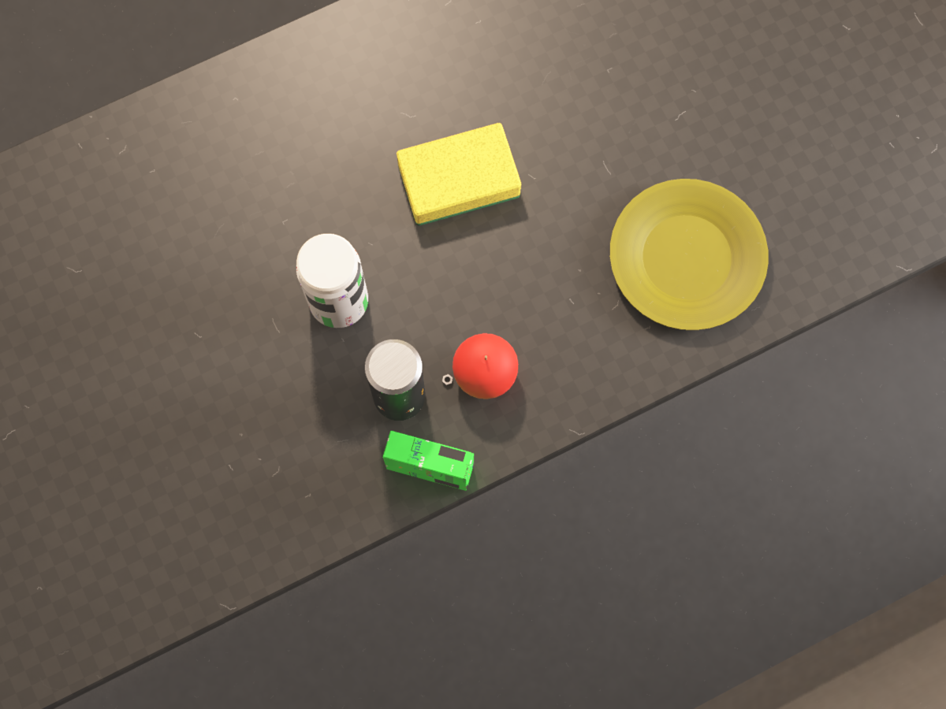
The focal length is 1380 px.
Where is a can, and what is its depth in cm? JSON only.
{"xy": [396, 379], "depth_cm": 128.1}
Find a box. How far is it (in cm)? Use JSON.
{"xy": [428, 460], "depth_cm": 132.3}
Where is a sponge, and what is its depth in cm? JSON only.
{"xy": [459, 174], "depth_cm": 143.5}
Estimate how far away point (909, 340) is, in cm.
240.6
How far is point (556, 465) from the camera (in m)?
2.349
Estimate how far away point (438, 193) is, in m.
1.430
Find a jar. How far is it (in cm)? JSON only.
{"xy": [332, 280], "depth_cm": 130.4}
